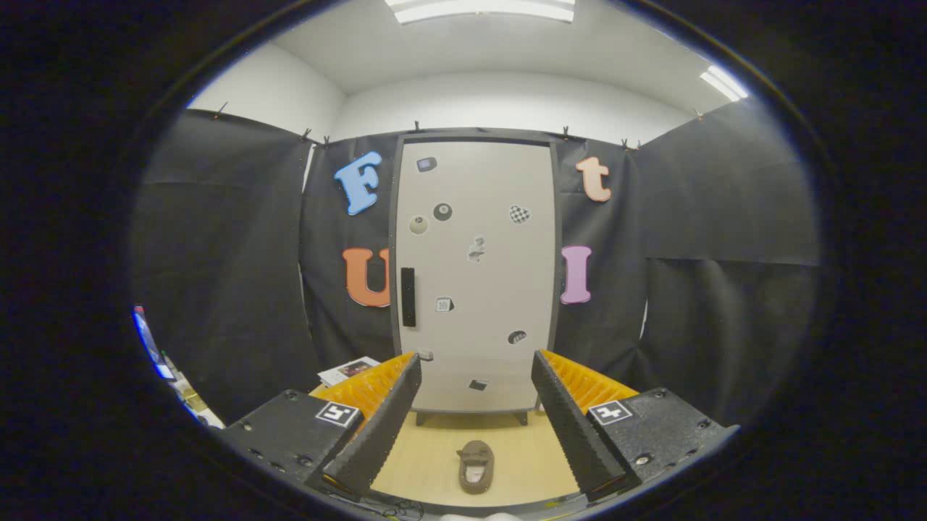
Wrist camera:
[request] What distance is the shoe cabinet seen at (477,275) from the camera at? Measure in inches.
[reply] 20.5 in
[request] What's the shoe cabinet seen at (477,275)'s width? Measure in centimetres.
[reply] 35.8 cm
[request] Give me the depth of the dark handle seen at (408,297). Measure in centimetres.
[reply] 51.9 cm
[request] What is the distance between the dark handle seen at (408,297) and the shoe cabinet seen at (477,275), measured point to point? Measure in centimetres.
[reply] 16.7 cm
